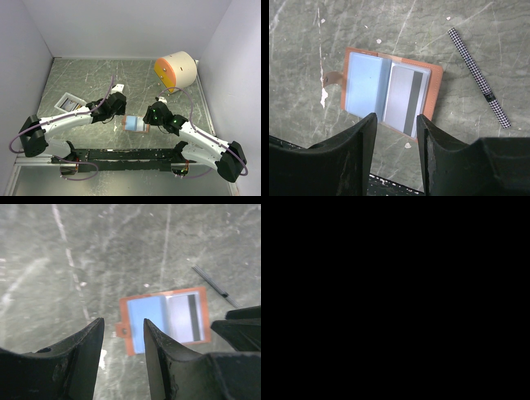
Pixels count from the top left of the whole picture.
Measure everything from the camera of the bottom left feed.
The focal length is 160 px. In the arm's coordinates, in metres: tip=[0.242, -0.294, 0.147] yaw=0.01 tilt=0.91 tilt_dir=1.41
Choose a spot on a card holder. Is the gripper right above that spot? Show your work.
Card holder: at (163, 318)
Where the gripper would land: (115, 314)
Offset right in the image ≈ 0.086 m
Offset up in the image ≈ -0.005 m
Image right, in the arm's axes = (cos(yaw), sin(yaw)) = (cos(0.01), sin(0.01)) = (1.000, 0.010)
Image up, in the arm's axes = (-sin(yaw), cos(yaw)) = (-0.010, 1.000)
Move = offset right · image right + offset up · image up = 0.086 · (1.000, 0.010) + (-0.005) · (-0.010, 1.000) = (0.086, -0.004) m
Target = tip + move = (0.242, -0.294) + (0.086, -0.004) = (0.328, -0.298) m
Length of the move = √(0.086² + (-0.004)²) = 0.086 m
Lined up (within 0.02 m)? 0.086 ≥ 0.02, so no
